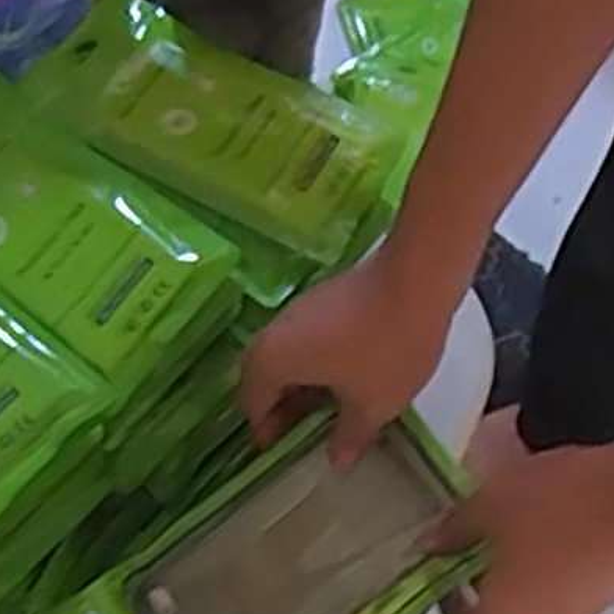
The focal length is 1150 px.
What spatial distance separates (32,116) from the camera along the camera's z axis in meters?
0.648

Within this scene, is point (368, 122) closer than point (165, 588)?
No

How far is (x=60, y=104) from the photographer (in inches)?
25.83

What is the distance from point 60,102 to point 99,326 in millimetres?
153

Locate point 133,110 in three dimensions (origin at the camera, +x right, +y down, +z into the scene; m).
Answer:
(-0.102, -0.116, 0.668)

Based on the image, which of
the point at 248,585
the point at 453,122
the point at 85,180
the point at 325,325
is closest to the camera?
the point at 453,122

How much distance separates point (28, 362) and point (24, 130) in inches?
6.01

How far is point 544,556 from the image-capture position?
0.481m

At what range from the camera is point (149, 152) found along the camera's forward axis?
0.649 metres

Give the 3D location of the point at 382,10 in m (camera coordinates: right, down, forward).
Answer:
(0.089, -0.348, 1.336)

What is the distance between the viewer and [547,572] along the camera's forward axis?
0.480 metres

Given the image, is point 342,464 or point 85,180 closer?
point 342,464

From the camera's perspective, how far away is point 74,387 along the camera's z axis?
22.01 inches

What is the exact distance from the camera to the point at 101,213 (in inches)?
24.36

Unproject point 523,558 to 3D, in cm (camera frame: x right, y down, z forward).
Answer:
(8.8, 10.2, 48.8)

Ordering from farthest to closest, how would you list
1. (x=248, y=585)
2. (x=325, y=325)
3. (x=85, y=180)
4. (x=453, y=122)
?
1. (x=85, y=180)
2. (x=248, y=585)
3. (x=325, y=325)
4. (x=453, y=122)

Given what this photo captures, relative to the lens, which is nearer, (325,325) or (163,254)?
(325,325)

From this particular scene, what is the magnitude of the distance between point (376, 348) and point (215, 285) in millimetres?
124

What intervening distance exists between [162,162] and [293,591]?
0.245 metres

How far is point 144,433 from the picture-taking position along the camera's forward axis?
23.92 inches

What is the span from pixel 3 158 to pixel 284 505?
0.247m

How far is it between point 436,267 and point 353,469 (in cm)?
13.2

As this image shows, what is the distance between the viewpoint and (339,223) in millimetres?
650
